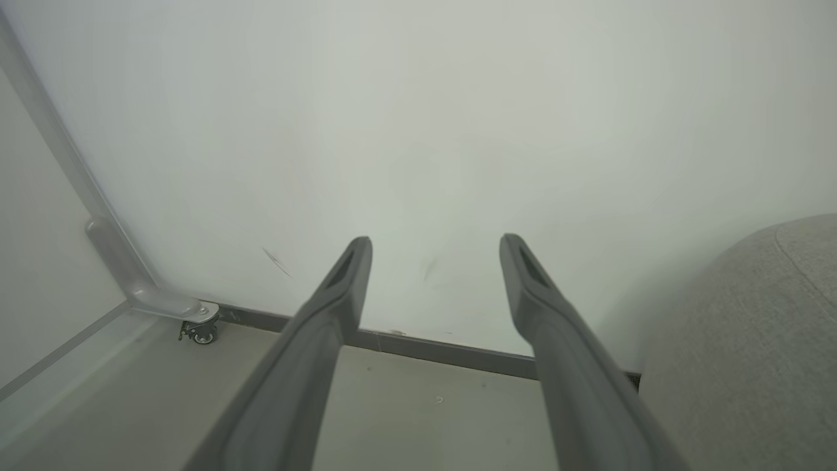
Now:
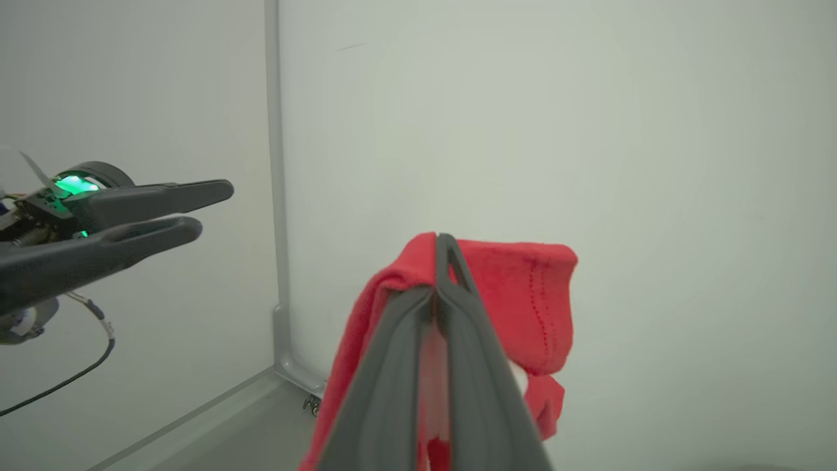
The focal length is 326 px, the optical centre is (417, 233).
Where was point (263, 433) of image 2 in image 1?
[141, 381]
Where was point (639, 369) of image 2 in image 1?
[587, 125]
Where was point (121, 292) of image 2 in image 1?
out of view
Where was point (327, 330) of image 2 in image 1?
[170, 232]
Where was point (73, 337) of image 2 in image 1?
out of view
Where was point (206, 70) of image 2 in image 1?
out of view
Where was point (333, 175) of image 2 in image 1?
out of view
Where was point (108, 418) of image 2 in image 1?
out of view
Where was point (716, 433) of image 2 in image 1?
[705, 189]
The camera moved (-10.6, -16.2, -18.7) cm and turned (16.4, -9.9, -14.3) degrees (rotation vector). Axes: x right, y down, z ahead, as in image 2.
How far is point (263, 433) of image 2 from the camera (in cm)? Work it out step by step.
In image 1: (141, 381)
Lens distortion: too large to triangulate
Estimated depth ≈ 75.5 cm
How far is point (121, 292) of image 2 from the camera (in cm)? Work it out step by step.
In image 1: out of view, so can't triangulate
Estimated depth ≈ 53.4 cm
